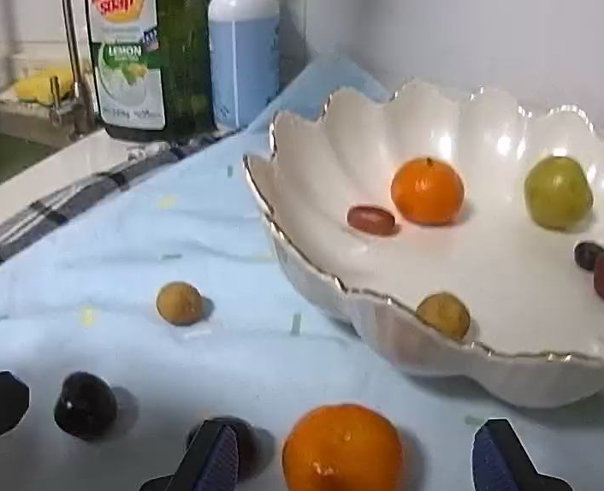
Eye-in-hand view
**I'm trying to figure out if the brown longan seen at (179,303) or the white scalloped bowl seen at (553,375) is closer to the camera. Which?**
white scalloped bowl

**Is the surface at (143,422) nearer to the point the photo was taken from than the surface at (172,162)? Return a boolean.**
True

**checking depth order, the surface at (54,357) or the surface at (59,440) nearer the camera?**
surface at (59,440)

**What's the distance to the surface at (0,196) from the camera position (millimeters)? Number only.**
399

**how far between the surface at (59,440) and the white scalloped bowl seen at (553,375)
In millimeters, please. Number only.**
200

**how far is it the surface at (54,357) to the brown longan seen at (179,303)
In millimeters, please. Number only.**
71

